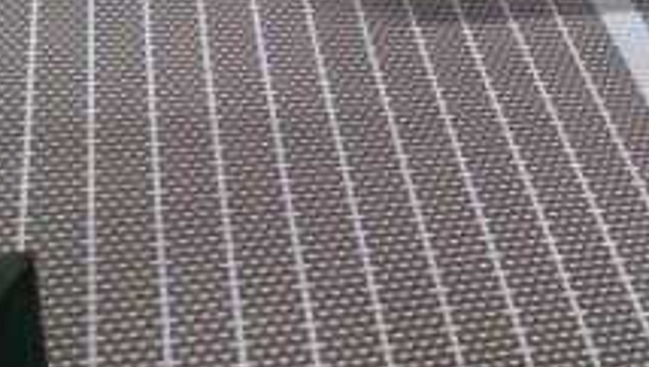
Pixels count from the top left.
The mat at <344, 180> appears at a camera distance of 13.6 centimetres.
The surface at <89, 326> lies at roughly 11.2 centimetres from the camera.
Along the optical axis, the surface at <292, 77> is offset behind the surface at <198, 213> by 2.3 centimetres.
Of the surface at <289, 228> and the surface at <626, 134>, the camera is farther from the surface at <626, 134>.
The camera depth at the surface at <577, 34> is 17.0 centimetres.
The surface at <413, 1> lies at roughly 16.9 centimetres from the camera.
The vector from the surface at <413, 1> to the mat at <344, 180> has a length of 5.9 centimetres.
A straight line from the surface at <292, 77> to the surface at <289, 228> would be 4.0 centimetres long.
